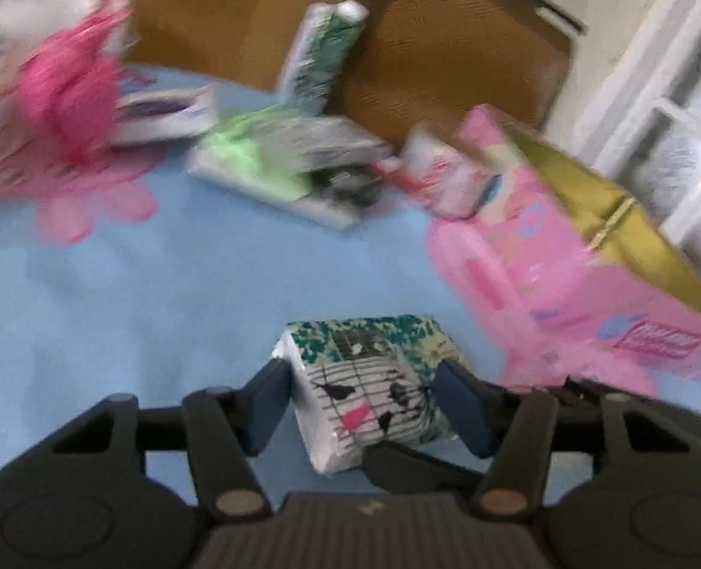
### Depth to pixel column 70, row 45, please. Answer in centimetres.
~17.1 cm

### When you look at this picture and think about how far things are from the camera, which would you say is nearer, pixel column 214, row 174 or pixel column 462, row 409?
pixel column 462, row 409

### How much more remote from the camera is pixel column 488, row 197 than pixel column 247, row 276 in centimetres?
~17.2 cm

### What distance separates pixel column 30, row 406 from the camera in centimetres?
~12.0 cm

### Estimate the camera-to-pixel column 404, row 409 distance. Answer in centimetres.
~14.8 cm

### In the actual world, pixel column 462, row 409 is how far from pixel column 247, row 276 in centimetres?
~13.3 cm

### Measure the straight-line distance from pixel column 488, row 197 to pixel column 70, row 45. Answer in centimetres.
~34.8 cm

